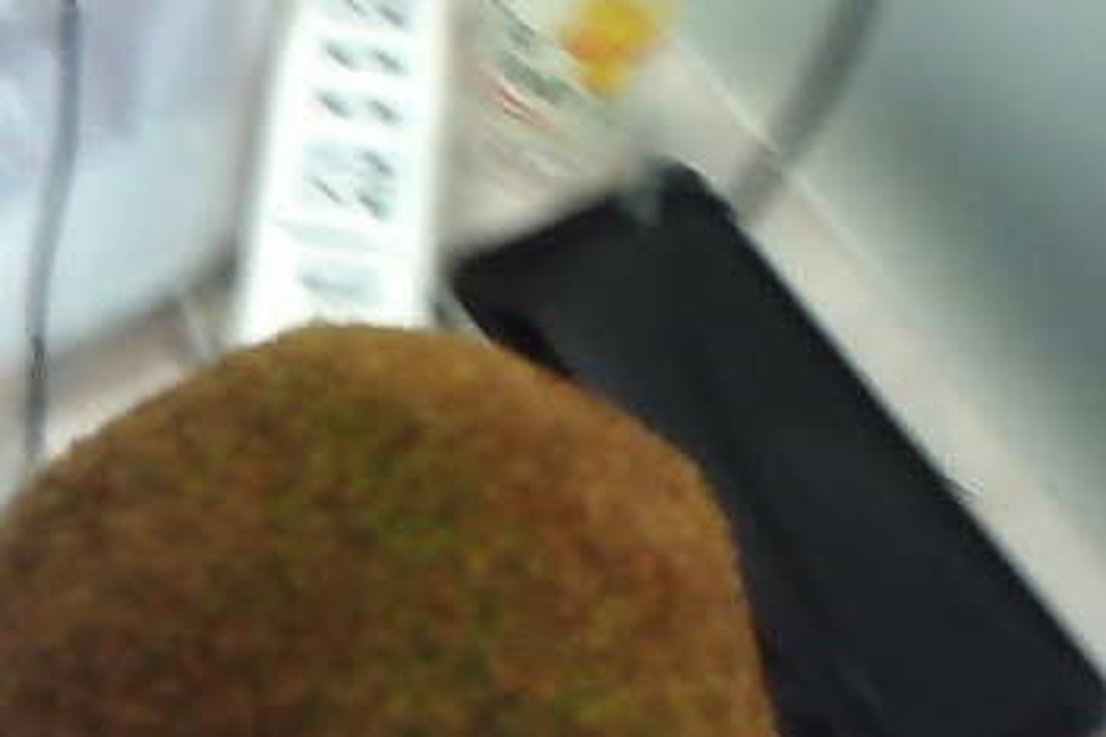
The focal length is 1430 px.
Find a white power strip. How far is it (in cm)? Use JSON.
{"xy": [338, 237], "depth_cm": 44.6}
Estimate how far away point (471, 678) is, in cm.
7.5
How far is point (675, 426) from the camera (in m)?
0.488
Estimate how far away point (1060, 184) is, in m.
0.465
